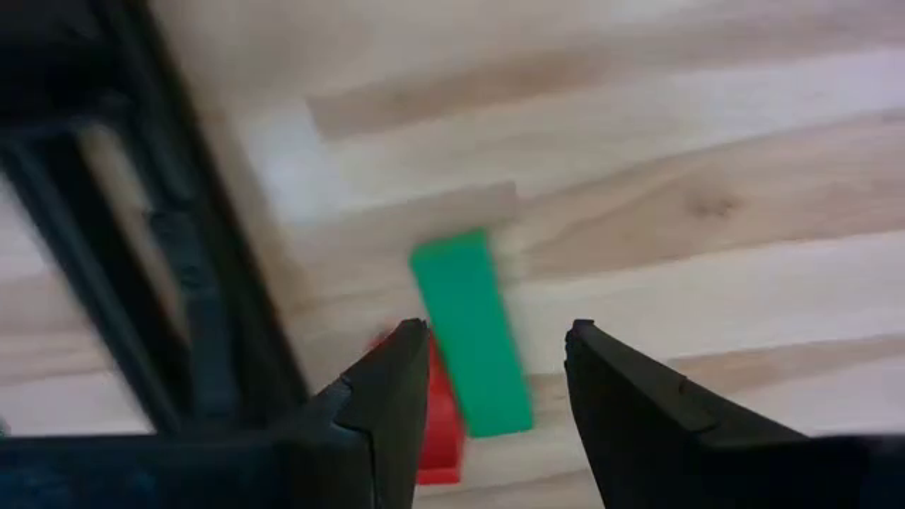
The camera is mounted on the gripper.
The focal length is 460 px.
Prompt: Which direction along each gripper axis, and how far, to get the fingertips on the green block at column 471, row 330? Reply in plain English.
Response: Move 0.4 centimetres to the left, 3.3 centimetres down and 6.3 centimetres forward.

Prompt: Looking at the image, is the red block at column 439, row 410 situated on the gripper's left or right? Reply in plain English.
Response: Easy: left.

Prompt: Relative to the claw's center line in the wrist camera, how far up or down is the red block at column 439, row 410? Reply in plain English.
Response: Shift 7.2 centimetres down to line up.

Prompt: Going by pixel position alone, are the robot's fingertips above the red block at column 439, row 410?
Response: Yes.

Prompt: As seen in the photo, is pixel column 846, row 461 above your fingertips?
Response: No.

